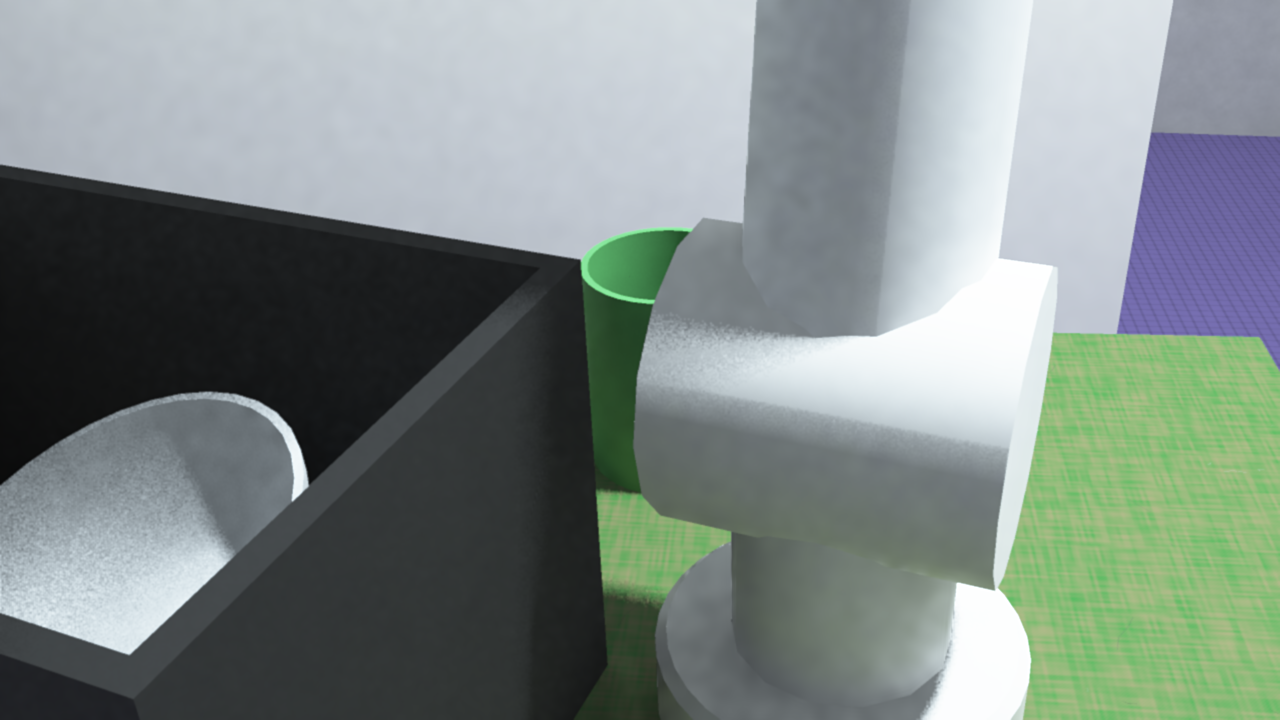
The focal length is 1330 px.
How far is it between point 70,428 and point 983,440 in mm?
380

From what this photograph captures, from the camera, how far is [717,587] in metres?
0.482

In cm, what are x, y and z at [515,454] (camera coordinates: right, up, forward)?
(-3.7, -2.8, 39.3)

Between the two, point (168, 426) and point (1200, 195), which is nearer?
point (168, 426)

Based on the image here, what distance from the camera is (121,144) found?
104.5 centimetres

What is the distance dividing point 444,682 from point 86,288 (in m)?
0.229

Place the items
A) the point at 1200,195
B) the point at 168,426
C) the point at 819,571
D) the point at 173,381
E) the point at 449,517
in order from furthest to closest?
the point at 1200,195
the point at 173,381
the point at 168,426
the point at 819,571
the point at 449,517

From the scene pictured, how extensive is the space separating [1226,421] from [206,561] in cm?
45.9

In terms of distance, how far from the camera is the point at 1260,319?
238.6 centimetres

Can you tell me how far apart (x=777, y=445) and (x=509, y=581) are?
0.312ft

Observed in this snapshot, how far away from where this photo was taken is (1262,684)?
47.8 cm

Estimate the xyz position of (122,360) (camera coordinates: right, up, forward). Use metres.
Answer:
(-0.199, 0.000, 0.512)

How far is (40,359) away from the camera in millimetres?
532

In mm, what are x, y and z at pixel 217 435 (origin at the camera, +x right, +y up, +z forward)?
(-140, -25, 439)

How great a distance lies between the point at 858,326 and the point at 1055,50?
0.642 meters

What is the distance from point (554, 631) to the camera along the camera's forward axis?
0.445m

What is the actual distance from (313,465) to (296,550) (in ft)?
0.669

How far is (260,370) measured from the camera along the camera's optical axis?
0.483 metres

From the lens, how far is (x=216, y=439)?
17.30 inches

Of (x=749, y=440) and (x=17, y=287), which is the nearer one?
(x=749, y=440)

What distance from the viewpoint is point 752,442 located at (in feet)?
1.236

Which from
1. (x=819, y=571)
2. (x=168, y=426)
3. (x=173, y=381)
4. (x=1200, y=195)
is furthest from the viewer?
(x=1200, y=195)
